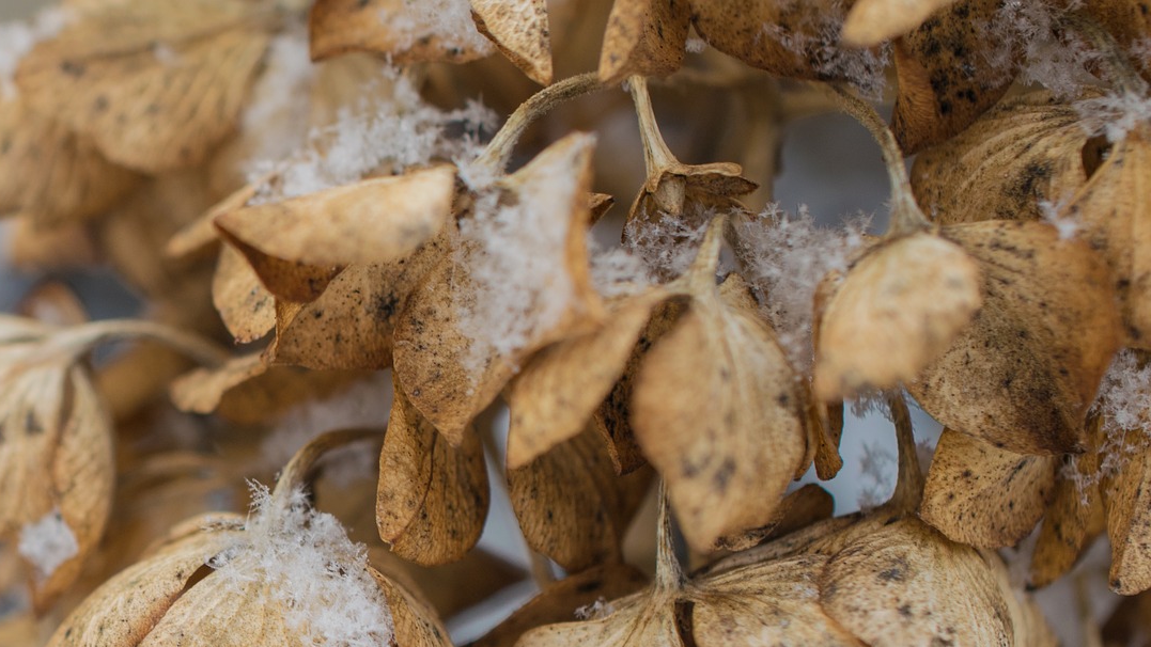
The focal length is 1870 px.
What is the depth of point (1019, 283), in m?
0.093
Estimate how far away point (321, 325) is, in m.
0.098
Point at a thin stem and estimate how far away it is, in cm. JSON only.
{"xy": [145, 332], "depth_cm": 12.0}
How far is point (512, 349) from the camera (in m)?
0.092
